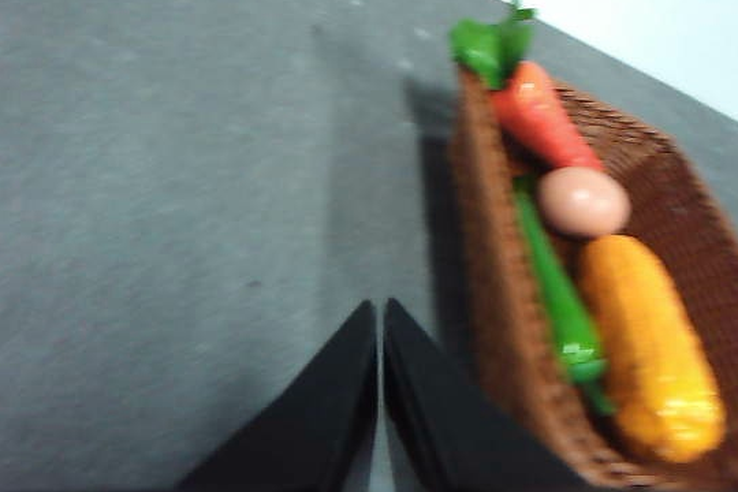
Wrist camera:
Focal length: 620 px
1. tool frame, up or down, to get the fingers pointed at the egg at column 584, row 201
down
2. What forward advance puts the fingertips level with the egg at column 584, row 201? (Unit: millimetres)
around 237 mm
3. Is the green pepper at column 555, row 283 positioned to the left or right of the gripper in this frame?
right
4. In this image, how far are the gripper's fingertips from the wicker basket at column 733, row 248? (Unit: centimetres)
around 33.8 cm
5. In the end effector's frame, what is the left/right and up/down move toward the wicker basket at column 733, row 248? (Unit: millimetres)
215 mm to the right, then 110 mm down
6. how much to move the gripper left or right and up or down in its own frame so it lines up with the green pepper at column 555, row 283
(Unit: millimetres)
84 mm to the right, then 87 mm down
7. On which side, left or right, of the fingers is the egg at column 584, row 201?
right
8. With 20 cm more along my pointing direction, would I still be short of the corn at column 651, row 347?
no
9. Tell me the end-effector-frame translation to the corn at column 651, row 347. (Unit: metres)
0.121 m to the right, then 0.104 m down, then 0.130 m forward
